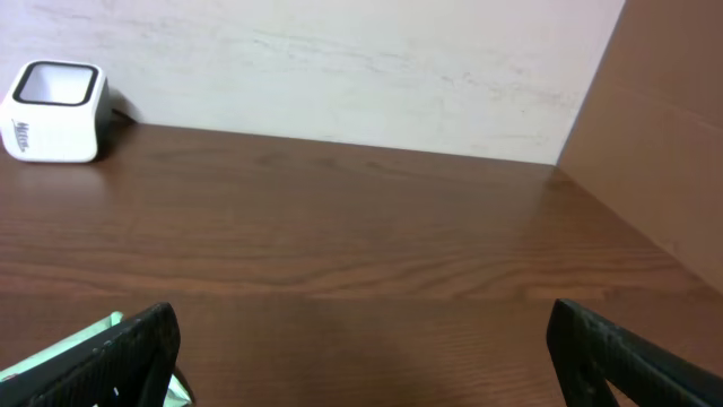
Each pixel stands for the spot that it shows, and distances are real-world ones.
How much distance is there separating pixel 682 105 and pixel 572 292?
0.290 m

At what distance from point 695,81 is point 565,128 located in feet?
0.636

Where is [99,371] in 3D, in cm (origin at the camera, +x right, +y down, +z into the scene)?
(-4.7, 3.1, 6.6)

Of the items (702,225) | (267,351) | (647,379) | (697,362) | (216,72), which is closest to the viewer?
(647,379)

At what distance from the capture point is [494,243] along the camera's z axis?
0.415 metres

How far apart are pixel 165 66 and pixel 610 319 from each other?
1.985 feet

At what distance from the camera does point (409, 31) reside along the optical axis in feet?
1.692

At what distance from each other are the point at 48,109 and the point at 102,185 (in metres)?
0.100

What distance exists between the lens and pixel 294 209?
41.2 cm

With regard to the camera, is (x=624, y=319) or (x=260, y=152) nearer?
(x=624, y=319)

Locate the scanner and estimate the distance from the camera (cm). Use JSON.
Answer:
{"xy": [53, 111], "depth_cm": 39.2}

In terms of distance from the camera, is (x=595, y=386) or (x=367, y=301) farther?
(x=367, y=301)

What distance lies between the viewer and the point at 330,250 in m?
0.362

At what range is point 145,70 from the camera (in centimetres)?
50.3

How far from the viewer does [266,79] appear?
0.527m

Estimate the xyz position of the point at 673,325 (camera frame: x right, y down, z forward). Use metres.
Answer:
(0.299, 0.117, 0.344)

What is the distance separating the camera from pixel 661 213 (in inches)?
18.35

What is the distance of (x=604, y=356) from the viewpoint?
0.074 metres
